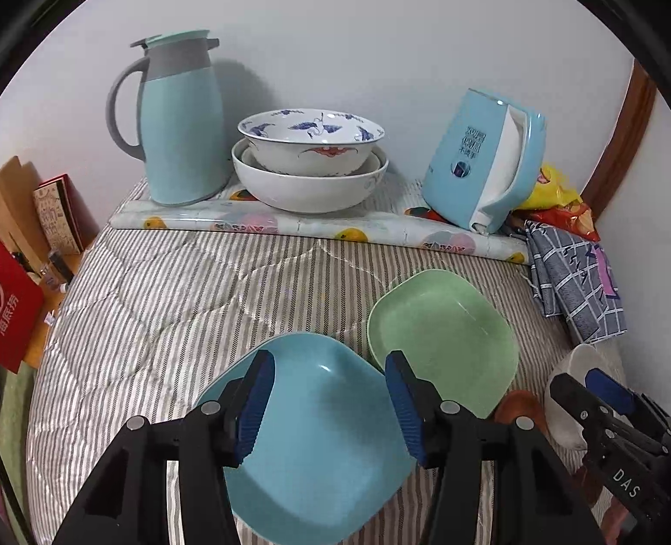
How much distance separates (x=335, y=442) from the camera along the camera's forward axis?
16.6 centimetres

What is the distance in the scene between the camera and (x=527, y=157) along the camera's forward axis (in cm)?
21.1

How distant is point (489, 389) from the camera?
7.83 inches

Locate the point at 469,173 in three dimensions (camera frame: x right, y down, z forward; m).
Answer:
(0.173, -0.131, 0.296)

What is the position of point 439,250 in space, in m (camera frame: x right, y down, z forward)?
(0.132, -0.029, 0.321)

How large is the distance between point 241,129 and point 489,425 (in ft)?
1.085

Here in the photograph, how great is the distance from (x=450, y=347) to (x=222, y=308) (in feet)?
0.734

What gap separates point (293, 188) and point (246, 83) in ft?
0.766

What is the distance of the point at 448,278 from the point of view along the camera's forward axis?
0.258m

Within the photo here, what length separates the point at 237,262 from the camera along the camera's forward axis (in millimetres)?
268

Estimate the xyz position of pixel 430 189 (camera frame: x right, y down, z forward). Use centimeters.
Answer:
(14.0, -12.4, 36.2)

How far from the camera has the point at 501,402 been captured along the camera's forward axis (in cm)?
17.6

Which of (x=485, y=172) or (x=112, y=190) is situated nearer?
(x=485, y=172)

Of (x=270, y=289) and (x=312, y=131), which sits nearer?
(x=270, y=289)

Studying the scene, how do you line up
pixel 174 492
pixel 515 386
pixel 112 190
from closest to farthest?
pixel 174 492, pixel 515 386, pixel 112 190

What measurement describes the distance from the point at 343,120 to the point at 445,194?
0.594ft

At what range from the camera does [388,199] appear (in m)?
0.378

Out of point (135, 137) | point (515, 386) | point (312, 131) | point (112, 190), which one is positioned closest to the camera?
point (515, 386)

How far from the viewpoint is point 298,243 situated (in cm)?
29.6

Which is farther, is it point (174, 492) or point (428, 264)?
point (428, 264)

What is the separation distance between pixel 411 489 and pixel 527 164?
0.329 m

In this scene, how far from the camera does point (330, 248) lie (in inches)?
11.68

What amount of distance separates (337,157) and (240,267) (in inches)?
5.96
